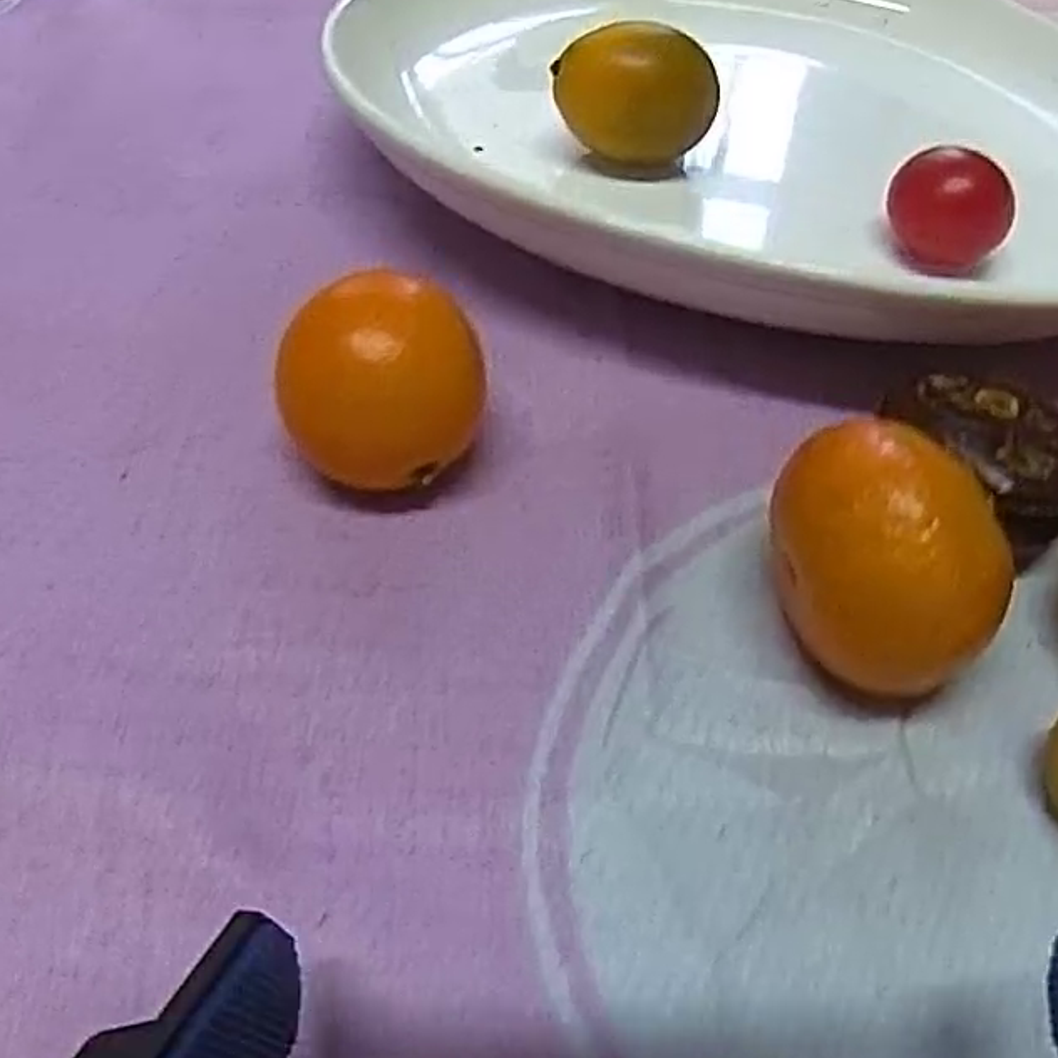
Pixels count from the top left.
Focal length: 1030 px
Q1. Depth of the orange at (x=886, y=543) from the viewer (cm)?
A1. 14.4 cm.

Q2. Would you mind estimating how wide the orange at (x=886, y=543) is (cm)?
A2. 4.1 cm.

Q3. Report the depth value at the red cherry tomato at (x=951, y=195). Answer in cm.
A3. 21.4 cm.

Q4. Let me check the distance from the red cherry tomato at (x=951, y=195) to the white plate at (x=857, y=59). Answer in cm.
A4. 13.5 cm.

